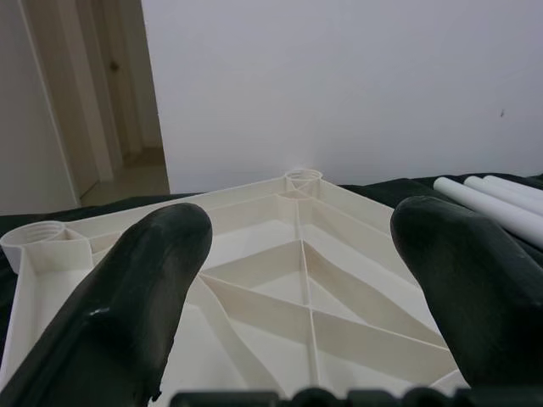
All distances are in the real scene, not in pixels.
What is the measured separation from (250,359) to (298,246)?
115mm

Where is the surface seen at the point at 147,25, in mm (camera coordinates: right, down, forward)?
(-149, -205, 401)

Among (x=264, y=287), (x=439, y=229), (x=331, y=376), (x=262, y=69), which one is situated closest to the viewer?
(x=439, y=229)

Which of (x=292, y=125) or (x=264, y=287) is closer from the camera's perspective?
(x=264, y=287)

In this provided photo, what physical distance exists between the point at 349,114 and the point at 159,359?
1.495ft

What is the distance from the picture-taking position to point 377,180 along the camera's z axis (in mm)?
524

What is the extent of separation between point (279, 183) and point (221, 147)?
0.307 ft

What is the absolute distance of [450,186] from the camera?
475mm

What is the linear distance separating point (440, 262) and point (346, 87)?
0.427m

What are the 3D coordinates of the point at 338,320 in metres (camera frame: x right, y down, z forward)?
(0.039, 0.074, 0.217)

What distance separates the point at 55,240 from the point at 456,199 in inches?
17.97

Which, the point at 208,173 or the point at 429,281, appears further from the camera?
the point at 208,173

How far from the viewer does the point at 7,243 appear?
291 millimetres

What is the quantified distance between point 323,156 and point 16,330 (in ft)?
1.280

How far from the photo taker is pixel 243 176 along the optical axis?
0.484 metres

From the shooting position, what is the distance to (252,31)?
0.422 metres

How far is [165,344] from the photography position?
0.243ft

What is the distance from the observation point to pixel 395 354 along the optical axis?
20.8cm

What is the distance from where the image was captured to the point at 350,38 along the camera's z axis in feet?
1.459

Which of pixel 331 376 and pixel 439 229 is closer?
pixel 439 229

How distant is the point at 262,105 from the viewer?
45.6cm

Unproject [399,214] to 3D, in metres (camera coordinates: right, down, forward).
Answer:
(0.034, 0.003, 0.097)

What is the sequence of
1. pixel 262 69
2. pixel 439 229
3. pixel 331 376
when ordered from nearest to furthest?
pixel 439 229, pixel 331 376, pixel 262 69
